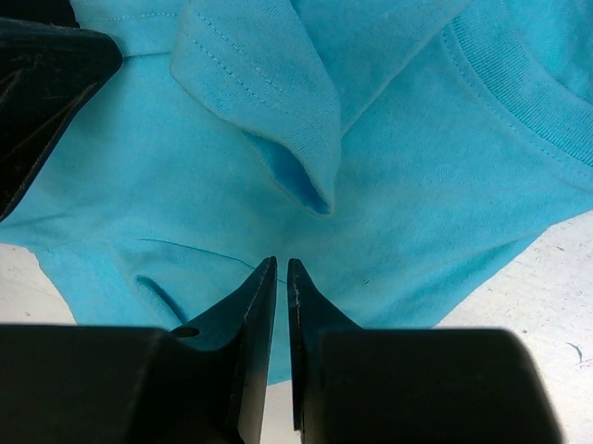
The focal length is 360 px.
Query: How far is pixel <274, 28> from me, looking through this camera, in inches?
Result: 4.0
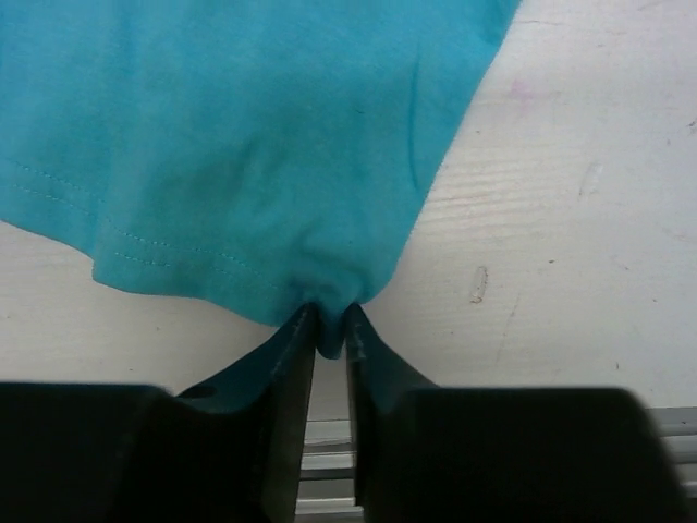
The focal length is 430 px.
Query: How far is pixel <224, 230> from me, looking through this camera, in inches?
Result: 5.3
